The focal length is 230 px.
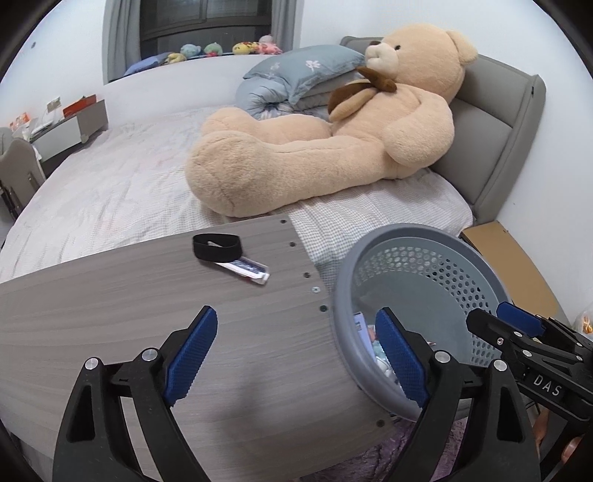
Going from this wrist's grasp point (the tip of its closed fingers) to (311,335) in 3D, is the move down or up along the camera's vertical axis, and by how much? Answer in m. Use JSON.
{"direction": "down", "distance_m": 0.050}

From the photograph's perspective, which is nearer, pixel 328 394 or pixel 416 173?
pixel 328 394

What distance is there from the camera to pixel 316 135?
0.69 meters

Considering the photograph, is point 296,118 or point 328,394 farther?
point 296,118

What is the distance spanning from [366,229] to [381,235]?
231 mm

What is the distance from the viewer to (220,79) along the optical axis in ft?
3.96

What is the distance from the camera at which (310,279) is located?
0.26m

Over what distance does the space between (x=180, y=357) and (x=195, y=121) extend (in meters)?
1.32

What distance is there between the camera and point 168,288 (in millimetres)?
230

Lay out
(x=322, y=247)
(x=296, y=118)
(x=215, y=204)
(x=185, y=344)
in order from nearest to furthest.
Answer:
(x=185, y=344), (x=215, y=204), (x=322, y=247), (x=296, y=118)

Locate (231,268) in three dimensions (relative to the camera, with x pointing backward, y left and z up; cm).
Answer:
(-23.9, 7.1, -2.1)

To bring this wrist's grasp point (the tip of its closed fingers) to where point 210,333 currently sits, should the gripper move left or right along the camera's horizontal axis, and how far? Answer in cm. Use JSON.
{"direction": "left", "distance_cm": 4.4}

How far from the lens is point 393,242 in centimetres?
30.5

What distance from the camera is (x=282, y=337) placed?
0.680 ft

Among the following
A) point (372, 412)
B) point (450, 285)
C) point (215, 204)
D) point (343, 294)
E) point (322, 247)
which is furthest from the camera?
point (322, 247)

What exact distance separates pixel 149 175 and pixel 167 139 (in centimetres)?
36.2

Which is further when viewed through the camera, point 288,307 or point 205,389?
point 288,307

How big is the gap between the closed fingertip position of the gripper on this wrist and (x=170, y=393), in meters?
0.09

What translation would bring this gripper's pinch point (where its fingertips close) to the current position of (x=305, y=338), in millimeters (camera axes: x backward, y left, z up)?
(-77, -8, -52)

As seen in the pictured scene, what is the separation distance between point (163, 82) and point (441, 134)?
1.68 m

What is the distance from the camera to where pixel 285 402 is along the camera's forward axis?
16.2 centimetres

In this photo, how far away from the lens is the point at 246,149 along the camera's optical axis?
35.8cm

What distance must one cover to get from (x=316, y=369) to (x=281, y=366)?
3.2 centimetres

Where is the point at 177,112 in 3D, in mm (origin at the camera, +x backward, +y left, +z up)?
(-1220, 837, 947)

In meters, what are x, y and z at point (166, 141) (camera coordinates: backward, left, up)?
(-0.813, 0.584, 0.480)

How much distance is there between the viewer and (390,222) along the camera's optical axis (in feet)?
1.75

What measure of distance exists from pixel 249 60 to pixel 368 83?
1.10 m
